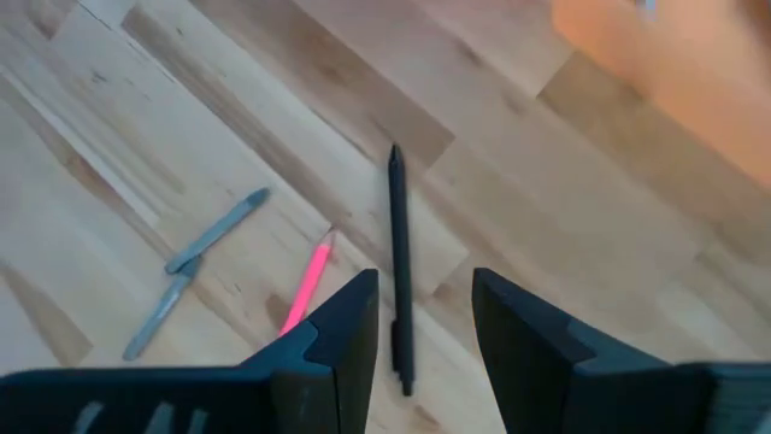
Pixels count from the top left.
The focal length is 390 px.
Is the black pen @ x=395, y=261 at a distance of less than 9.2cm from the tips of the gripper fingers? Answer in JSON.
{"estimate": false}

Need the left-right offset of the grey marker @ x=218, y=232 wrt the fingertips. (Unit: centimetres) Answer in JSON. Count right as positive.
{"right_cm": -12.6}

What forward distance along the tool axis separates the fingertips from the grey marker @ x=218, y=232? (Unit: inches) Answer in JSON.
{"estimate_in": 5.5}

